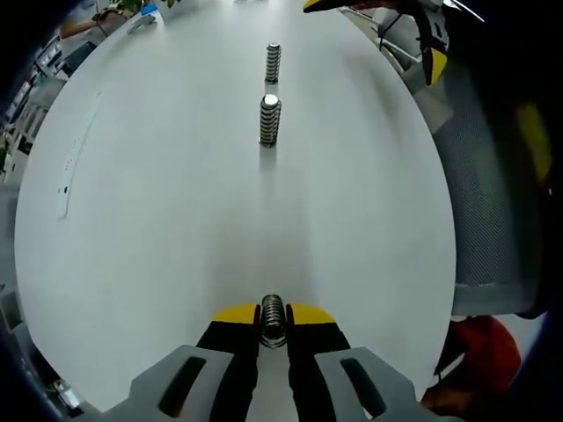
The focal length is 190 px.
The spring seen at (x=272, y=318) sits ninety-six millimetres from the camera.
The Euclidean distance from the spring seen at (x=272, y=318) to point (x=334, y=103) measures two hundred twenty-eight millimetres.
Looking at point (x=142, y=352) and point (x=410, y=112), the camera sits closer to point (x=142, y=352).
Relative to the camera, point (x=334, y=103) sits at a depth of one hundred eighty-five millimetres.
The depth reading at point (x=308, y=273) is one hundred fifty-three millimetres.
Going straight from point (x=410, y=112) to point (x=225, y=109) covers two hundred seventy-one millimetres.
